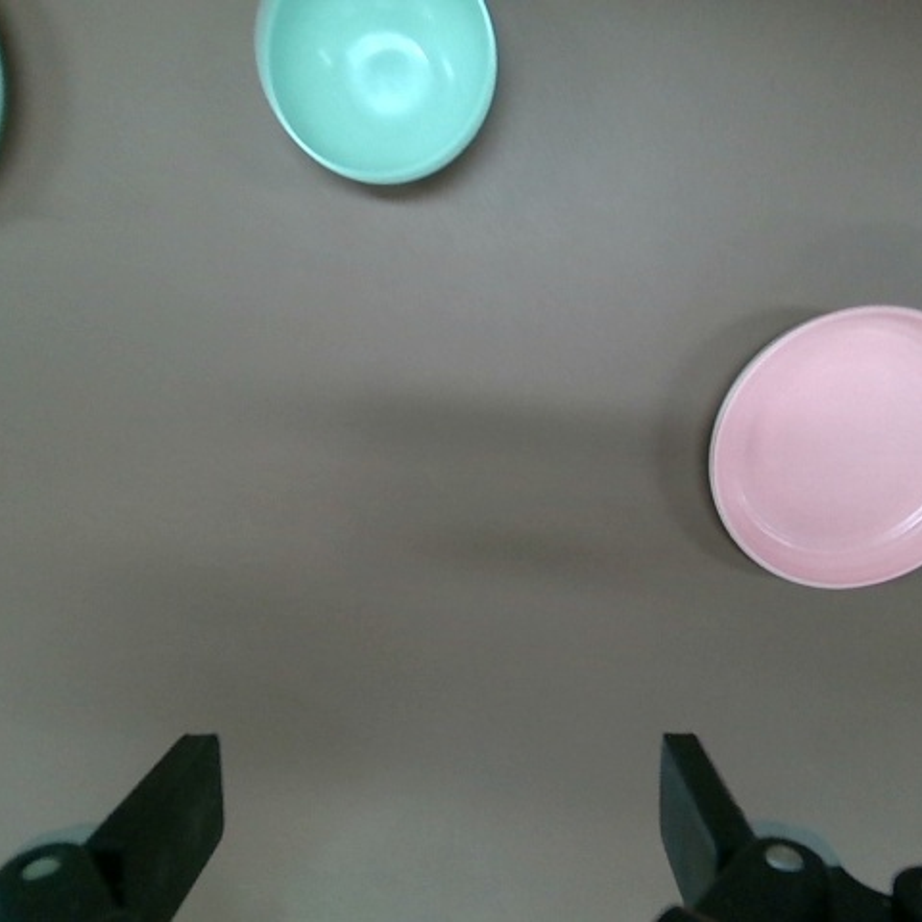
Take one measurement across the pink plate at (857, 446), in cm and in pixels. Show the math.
Real span ≈ 19.7 cm
Edges: (858, 308), (858, 584)
Apparent span = 584 - 308 = 276 px
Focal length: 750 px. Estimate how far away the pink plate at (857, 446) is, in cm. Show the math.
Depth = focal length · real span / apparent span = 750 · 19.7 / 276 = 53.5 cm
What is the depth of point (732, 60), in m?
0.467
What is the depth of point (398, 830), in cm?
61.6
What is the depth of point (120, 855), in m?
0.114
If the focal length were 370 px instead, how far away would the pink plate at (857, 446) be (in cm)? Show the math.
Depth = focal length · real span / apparent span = 370 · 19.7 / 276 = 26.4 cm
